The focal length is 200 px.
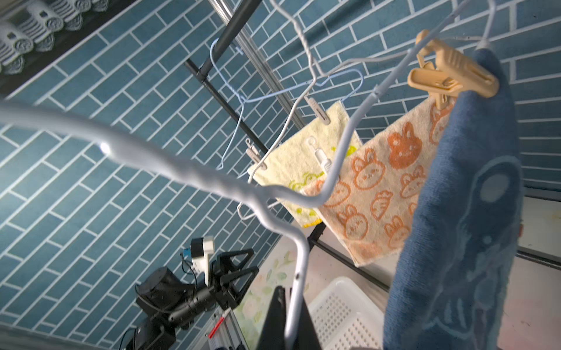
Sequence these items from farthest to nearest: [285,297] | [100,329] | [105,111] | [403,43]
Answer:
[100,329]
[105,111]
[403,43]
[285,297]

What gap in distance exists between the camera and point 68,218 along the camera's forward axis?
1.741 ft

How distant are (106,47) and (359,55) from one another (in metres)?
0.664

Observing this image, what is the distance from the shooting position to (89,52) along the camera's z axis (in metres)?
0.510

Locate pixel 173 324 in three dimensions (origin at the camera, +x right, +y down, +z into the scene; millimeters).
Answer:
(-222, 270, 396)

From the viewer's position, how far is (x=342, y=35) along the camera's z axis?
47.4 centimetres

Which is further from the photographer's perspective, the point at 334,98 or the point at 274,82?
the point at 274,82

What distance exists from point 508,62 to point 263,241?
845 mm

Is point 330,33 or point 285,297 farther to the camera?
point 330,33

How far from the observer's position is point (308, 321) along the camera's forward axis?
71mm

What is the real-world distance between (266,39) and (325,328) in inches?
31.46

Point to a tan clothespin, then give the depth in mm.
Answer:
(449, 77), 157 mm

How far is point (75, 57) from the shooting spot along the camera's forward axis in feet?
1.631

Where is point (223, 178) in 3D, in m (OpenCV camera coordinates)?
(-0.021, -0.001, 0.068)

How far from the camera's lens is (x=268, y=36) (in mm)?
626

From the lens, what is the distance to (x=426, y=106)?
254mm

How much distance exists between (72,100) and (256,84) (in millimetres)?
528

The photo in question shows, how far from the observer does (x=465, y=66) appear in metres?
0.144
